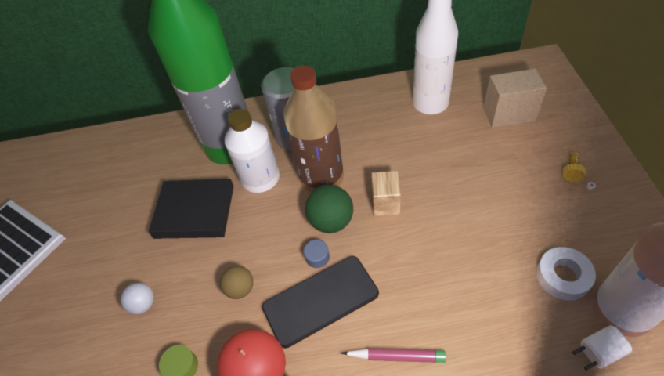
Between the point at (224, 114) and the marker near (399, 355), the lens is nearest to the marker near (399, 355).
Between the point at (167, 157) and the bolt near (574, 169), the lens is nearest to the bolt near (574, 169).
Between the block near (386, 193) and the point at (186, 133), the lens is nearest to the block near (386, 193).
The 3D distance between the block near (386, 193) and the bolt near (574, 169) comes to 27 centimetres.
The distance from the camera to the point at (213, 79) is 65 centimetres.
Straight-line distance, the marker near (399, 355) to the point at (224, 114): 40 centimetres.
Measured in 3D, the distance from the point at (84, 305) to the point at (36, 259) is 11 centimetres.
